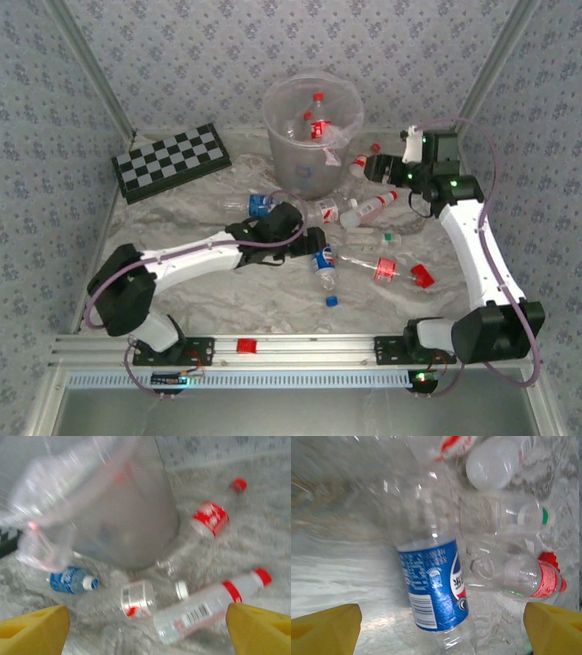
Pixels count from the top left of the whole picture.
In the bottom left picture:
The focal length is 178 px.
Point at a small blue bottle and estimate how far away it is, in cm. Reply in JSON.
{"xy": [70, 579], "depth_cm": 39.8}
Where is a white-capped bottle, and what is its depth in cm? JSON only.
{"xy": [140, 600], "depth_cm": 31.4}
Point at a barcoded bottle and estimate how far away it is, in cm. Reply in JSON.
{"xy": [204, 611], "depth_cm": 27.4}
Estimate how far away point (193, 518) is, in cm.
34.9
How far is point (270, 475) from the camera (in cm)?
37.7
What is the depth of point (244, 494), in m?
0.382
